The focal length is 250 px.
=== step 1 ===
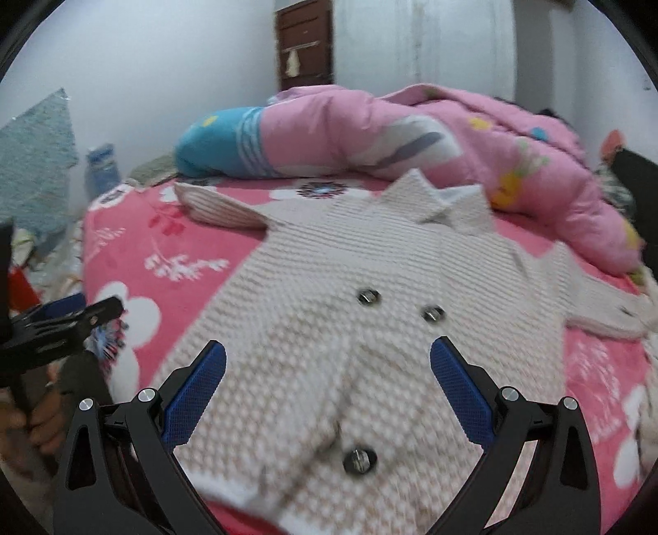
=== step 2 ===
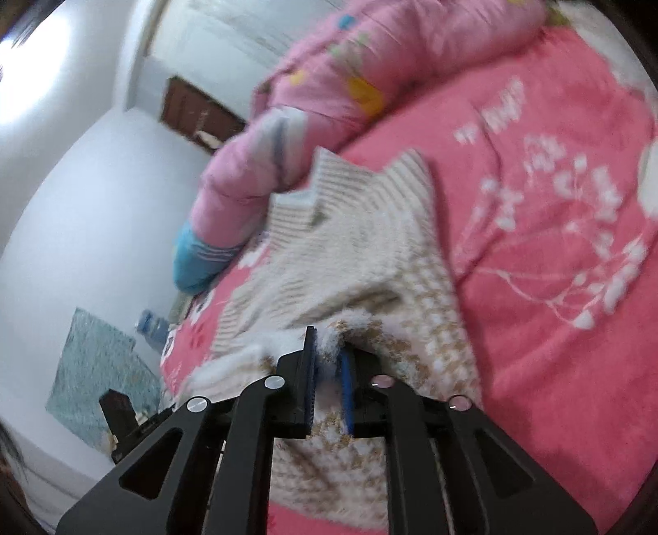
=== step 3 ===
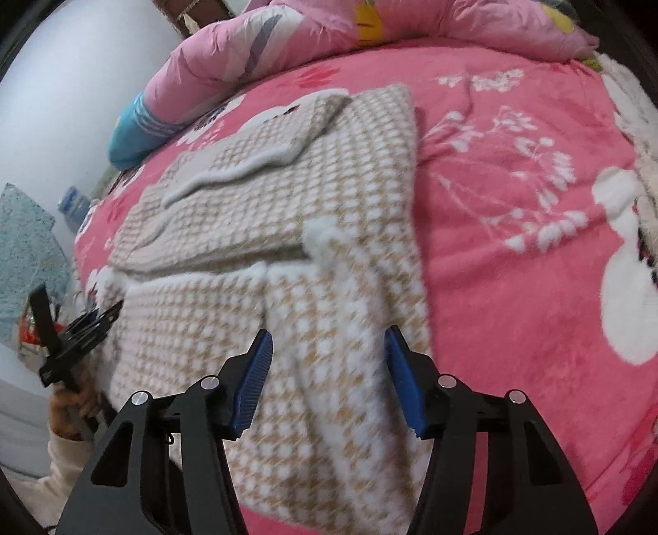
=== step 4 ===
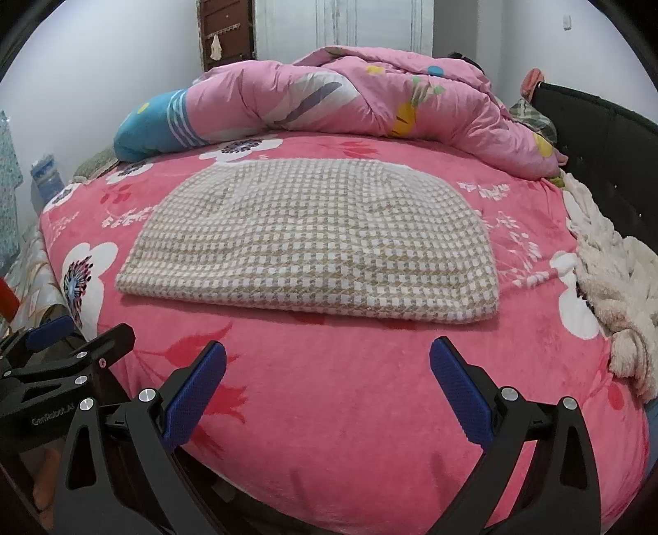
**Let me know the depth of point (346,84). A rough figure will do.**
0.58 m

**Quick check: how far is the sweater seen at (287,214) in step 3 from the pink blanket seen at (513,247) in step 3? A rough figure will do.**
0.15 m

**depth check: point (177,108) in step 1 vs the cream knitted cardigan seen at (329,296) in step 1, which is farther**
Point (177,108) in step 1

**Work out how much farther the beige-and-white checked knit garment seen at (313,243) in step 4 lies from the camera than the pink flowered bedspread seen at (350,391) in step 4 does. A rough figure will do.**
0.06 m

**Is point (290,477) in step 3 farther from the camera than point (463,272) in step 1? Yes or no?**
No

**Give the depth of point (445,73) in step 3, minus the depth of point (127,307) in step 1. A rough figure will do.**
-0.05 m

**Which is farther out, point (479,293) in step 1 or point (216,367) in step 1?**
Point (479,293) in step 1

